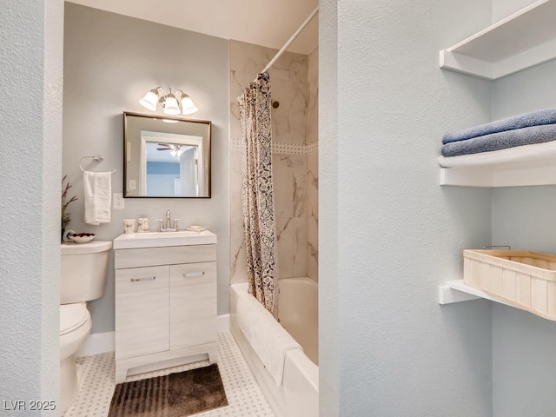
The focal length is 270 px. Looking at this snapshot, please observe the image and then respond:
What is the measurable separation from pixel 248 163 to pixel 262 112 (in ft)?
1.34

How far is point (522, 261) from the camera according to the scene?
901mm

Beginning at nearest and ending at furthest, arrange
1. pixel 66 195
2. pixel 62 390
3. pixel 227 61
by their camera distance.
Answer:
1. pixel 62 390
2. pixel 66 195
3. pixel 227 61

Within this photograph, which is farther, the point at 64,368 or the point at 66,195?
the point at 66,195

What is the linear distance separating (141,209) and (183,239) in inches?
22.2

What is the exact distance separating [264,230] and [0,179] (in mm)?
1546

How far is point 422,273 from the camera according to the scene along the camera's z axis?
96 cm

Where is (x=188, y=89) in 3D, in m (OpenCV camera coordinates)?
(-0.77, -1.03, 2.36)

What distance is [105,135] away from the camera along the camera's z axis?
214 cm

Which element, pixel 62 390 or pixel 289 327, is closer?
pixel 62 390

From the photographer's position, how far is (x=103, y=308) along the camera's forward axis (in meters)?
2.14

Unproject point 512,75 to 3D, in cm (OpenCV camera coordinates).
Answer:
(86, -49, 101)

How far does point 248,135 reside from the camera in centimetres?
216

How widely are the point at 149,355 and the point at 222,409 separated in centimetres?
65

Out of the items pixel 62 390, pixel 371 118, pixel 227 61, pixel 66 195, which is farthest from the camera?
pixel 227 61

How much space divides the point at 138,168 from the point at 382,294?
2059 millimetres

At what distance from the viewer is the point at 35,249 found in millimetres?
575

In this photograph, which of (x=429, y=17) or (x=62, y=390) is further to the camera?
(x=62, y=390)

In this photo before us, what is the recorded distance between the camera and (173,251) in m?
1.93

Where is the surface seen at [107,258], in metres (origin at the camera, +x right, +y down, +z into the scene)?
(-1.28, 0.37, 2.05)

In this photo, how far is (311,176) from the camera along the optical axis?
271 centimetres

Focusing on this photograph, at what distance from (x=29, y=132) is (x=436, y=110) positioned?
1173 millimetres

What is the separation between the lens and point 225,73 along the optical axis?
247 centimetres
